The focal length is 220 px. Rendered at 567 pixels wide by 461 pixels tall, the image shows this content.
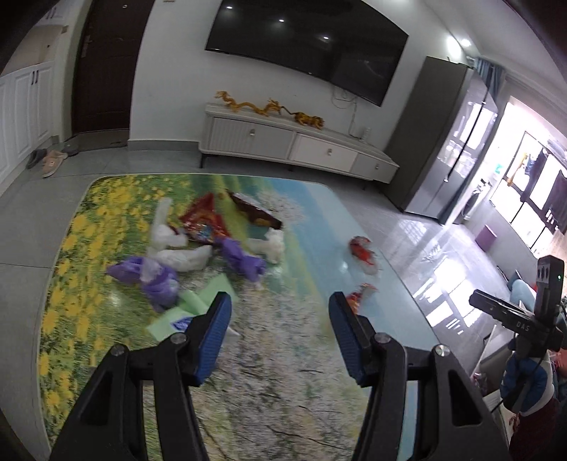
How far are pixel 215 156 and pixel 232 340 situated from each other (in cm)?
159.4

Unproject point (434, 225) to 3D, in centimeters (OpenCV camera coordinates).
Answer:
(185.2, -16.4, 213.7)

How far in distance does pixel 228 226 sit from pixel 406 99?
2.399m

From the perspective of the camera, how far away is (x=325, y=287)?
310 mm

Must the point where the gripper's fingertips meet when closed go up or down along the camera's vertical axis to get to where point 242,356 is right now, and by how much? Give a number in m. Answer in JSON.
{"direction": "down", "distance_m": 0.088}

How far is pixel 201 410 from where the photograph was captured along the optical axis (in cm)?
14.7

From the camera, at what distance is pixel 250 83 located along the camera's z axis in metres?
1.280

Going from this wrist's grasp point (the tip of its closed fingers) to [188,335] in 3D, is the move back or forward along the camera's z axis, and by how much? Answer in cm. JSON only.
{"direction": "back", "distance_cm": 5.3}

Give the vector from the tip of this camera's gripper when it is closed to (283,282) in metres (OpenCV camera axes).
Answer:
(0.005, 0.024, 0.165)

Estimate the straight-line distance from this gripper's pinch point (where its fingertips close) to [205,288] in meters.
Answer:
0.122

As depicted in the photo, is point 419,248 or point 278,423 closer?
point 278,423

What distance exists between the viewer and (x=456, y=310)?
43.87 inches

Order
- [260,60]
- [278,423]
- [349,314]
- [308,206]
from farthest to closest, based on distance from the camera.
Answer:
[260,60], [308,206], [278,423], [349,314]

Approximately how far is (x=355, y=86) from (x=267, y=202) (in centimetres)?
170.2

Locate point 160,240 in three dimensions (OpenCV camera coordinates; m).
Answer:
(-0.151, 0.002, 0.246)

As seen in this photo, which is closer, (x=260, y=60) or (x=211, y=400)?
(x=211, y=400)

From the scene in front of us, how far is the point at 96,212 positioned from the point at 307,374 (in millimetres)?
398

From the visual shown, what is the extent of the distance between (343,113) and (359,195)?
0.770 metres

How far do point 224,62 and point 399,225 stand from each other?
190.6cm

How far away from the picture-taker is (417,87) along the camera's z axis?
1.492m

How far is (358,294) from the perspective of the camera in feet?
0.955

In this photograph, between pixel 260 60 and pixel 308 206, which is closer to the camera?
pixel 308 206

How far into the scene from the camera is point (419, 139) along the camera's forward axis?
5.361 feet

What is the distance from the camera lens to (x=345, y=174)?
180.1 centimetres

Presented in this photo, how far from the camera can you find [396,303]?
32.6cm

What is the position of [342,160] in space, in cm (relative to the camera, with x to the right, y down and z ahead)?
(52.1, -65.9, 168.6)

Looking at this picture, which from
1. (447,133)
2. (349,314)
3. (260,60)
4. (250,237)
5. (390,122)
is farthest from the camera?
(390,122)
